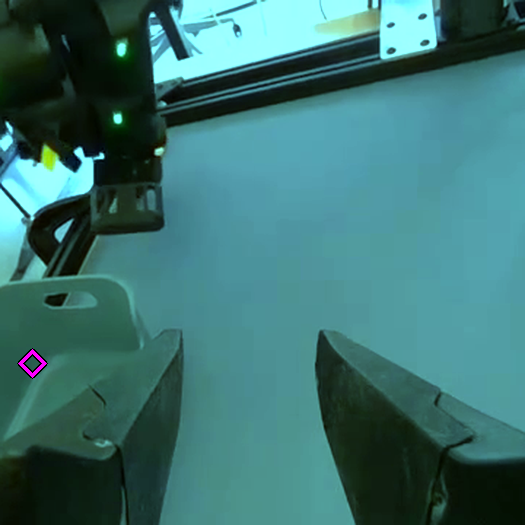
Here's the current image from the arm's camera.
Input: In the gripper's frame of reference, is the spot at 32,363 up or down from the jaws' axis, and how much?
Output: Down by 13.6 cm.
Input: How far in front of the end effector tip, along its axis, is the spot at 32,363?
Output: Around 21.4 cm.
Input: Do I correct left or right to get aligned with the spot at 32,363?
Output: Left.
